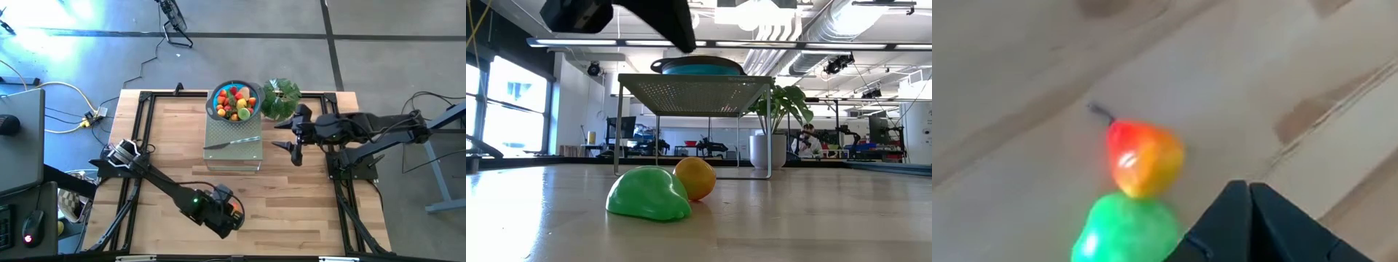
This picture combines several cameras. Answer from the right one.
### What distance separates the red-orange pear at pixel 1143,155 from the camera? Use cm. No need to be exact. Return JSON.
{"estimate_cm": 18}

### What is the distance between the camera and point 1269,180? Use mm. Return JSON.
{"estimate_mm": 227}

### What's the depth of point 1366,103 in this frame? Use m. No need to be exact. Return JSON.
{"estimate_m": 0.25}

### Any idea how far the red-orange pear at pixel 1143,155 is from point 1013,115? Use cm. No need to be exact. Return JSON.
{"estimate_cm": 6}

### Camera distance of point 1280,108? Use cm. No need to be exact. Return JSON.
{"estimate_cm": 23}

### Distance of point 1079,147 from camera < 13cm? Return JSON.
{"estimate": false}

